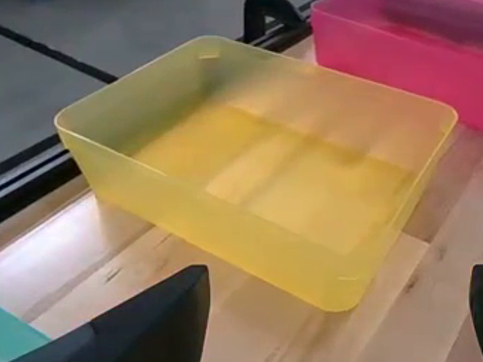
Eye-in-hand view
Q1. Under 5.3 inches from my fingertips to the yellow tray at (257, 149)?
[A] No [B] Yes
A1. [A] No

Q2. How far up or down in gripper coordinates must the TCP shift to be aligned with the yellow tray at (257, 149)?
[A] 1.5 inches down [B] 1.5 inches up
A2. [A] 1.5 inches down

